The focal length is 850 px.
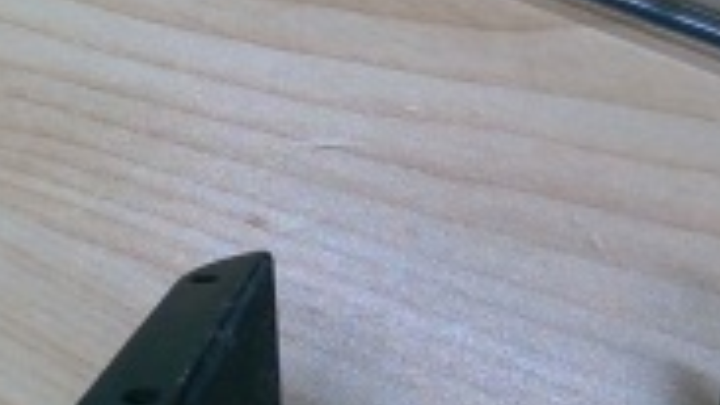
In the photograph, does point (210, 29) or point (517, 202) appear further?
point (210, 29)

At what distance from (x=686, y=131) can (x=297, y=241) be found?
61mm

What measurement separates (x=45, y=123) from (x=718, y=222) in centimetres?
10.2

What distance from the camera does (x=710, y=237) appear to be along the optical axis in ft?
0.38

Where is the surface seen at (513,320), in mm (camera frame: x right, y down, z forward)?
(21, 16, 111)

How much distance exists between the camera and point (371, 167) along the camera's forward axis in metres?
0.13

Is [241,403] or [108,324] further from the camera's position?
[108,324]

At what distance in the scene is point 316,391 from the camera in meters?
0.11

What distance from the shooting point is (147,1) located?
15.0 cm

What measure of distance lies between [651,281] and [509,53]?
0.05 meters

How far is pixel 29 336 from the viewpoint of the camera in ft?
0.38

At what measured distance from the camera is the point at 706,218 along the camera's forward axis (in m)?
0.12

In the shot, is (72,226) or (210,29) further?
(210,29)

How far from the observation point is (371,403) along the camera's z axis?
0.11 m

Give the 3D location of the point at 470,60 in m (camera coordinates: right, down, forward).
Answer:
(0.018, -0.022, 0.138)

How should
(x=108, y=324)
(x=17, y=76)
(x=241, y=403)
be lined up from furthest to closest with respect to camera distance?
(x=17, y=76)
(x=108, y=324)
(x=241, y=403)

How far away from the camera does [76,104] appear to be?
13.8cm

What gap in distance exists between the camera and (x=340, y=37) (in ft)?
0.47

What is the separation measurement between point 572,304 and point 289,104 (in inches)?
2.13

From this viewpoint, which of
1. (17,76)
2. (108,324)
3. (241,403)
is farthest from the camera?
(17,76)

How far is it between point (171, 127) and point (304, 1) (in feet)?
0.11

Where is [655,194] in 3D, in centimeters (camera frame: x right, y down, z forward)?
(4.3, -0.1, 12.1)
